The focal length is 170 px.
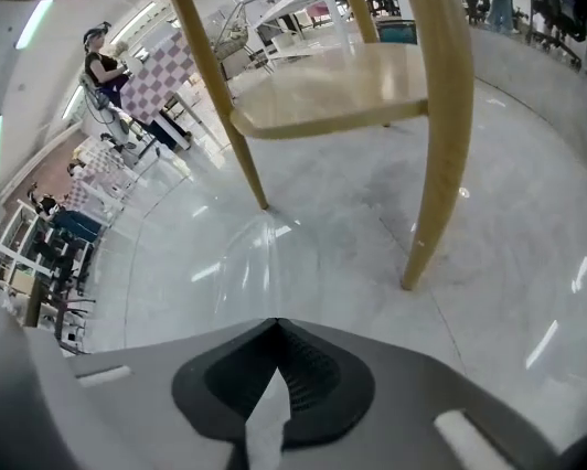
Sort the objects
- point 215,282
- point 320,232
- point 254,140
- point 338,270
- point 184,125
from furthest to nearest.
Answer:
1. point 184,125
2. point 254,140
3. point 215,282
4. point 320,232
5. point 338,270

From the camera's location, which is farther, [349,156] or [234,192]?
[234,192]

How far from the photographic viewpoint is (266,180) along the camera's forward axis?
555 mm

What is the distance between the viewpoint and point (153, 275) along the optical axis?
60.2cm

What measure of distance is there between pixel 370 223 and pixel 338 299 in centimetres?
17.4

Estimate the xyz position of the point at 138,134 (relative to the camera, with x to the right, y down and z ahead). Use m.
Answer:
(-4.804, -3.235, 3.491)

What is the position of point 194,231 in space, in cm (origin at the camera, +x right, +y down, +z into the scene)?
(-39.4, -1.6, 59.9)

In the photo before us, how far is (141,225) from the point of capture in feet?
3.108

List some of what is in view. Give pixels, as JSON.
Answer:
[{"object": "chair leg", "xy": [440, 136]}]

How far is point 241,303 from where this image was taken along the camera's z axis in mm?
380

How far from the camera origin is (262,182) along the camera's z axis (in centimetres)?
55.5

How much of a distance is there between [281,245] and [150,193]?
1550 mm

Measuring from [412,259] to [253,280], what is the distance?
335mm

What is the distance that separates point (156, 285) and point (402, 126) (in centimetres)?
109.6

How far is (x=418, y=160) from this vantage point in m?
0.359

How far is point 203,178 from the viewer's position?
78.7 cm

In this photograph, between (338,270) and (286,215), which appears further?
(286,215)

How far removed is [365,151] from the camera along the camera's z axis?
0.439 m
